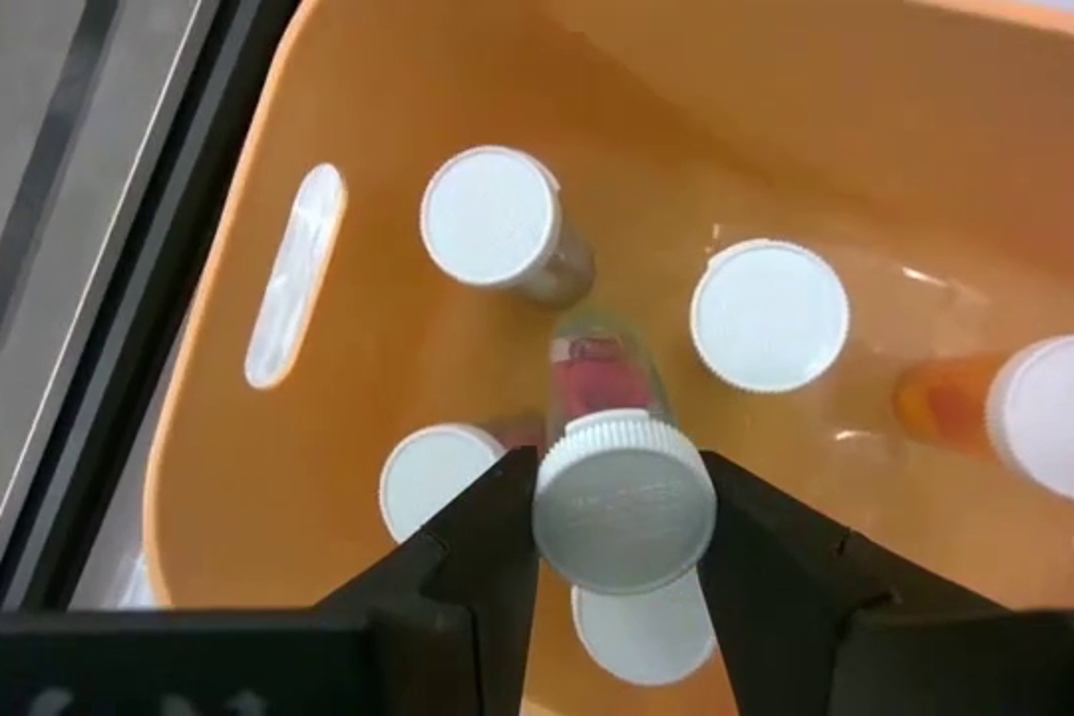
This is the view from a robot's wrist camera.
is the white ribbed cap at (488, 205) thinner than 40 millimetres across
Yes or no?
yes

Depth-wise, the white ribbed cap at (488, 205) or the round white cap at (625, 498): which comes first?
the round white cap

